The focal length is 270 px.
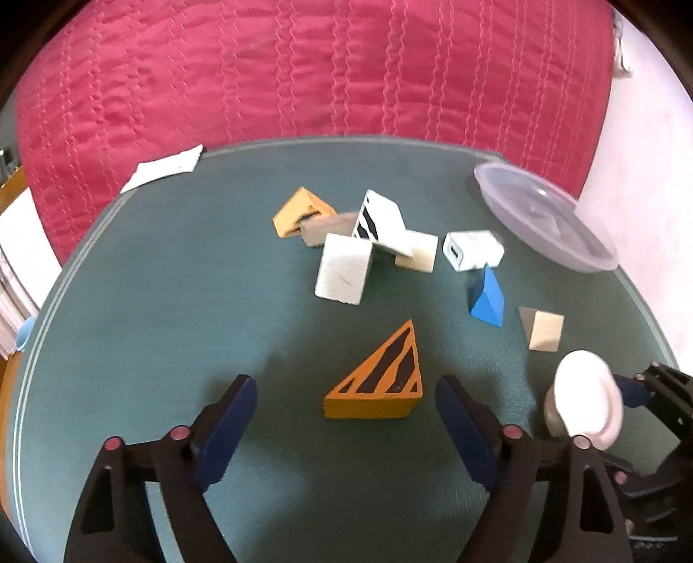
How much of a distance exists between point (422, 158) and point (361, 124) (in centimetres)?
15.7

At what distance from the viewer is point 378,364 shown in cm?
11.4

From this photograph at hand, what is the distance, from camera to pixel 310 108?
0.388 meters

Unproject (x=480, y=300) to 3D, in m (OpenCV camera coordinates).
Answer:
(0.086, -0.002, 0.159)

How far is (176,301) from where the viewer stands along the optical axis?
0.547 feet

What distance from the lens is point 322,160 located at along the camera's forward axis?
333 mm

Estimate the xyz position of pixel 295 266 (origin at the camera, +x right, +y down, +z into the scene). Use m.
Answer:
(-0.039, -0.027, 0.193)

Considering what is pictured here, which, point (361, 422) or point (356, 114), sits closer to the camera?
point (361, 422)

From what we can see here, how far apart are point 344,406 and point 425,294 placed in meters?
0.105

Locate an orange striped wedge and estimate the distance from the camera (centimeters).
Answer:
(381, 383), 10.8 centimeters

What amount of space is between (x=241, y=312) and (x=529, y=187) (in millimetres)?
426

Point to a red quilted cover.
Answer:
(303, 74)

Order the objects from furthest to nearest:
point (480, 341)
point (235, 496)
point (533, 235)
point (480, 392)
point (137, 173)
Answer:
1. point (137, 173)
2. point (533, 235)
3. point (480, 341)
4. point (480, 392)
5. point (235, 496)

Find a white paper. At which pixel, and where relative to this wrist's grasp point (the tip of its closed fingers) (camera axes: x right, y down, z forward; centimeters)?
[163,169], offset (-31.2, -26.2, 19.7)

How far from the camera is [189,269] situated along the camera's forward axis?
0.619 ft

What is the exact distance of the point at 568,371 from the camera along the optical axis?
10.9 centimetres

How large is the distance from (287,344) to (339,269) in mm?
57

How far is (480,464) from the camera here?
6.4cm

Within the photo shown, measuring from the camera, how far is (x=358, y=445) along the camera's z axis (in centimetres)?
11.6

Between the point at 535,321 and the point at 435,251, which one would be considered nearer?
the point at 535,321
